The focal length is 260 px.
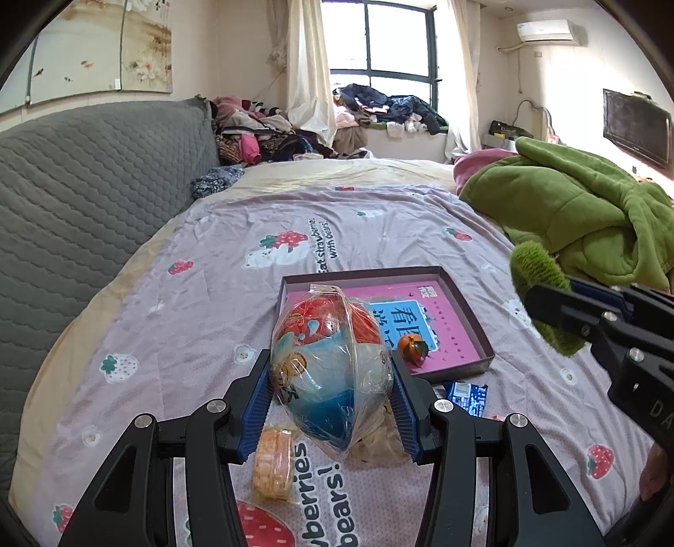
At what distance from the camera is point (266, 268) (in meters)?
0.524

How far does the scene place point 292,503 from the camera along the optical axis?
0.635ft

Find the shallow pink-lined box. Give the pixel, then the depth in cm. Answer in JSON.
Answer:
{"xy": [468, 312], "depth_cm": 37.4}

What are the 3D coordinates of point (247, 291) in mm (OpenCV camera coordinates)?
(-158, 5, 468)

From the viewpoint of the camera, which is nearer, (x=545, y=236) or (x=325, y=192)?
(x=545, y=236)

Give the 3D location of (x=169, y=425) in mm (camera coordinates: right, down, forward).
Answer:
(-55, 46, 66)

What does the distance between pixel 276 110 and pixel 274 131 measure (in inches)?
21.22

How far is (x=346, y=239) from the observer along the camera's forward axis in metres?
0.608

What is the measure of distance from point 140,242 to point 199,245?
1.091 feet

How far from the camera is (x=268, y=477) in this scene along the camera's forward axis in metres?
0.200

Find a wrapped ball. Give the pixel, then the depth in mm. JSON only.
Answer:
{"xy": [329, 370], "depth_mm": 85}

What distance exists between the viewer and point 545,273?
0.097 m

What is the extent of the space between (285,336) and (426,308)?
36.6 cm

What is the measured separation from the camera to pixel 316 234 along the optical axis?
630mm

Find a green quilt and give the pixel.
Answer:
(590, 219)

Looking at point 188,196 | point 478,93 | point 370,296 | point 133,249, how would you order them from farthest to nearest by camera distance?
point 478,93 → point 188,196 → point 133,249 → point 370,296

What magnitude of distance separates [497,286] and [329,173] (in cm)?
99.0

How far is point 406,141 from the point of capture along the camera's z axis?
95.92 inches

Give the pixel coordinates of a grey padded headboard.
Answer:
[84, 189]

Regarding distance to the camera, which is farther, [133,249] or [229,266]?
[133,249]

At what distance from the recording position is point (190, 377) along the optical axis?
1.023 feet
